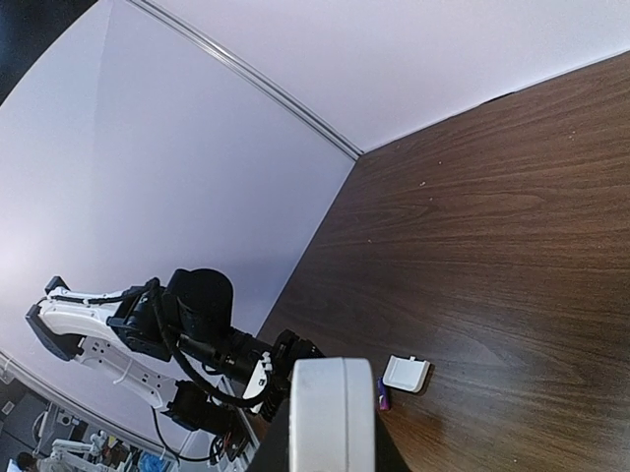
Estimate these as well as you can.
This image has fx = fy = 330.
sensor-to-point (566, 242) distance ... 26.5 centimeters.
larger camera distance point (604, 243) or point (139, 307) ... Point (139, 307).
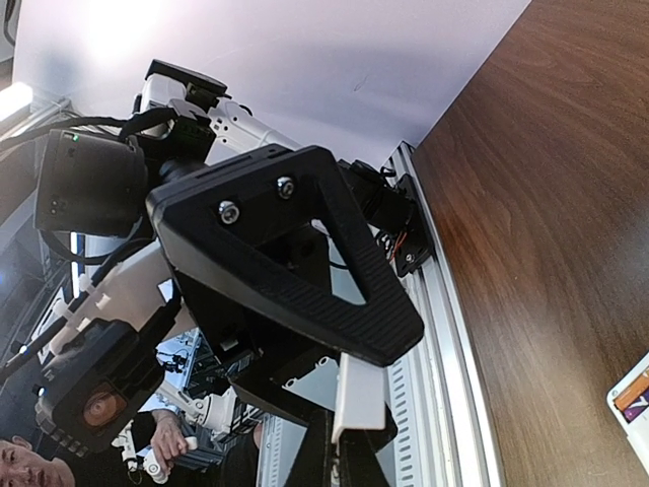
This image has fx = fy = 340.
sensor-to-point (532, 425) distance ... 21.1 centimeters.
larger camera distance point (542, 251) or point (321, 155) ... Point (542, 251).
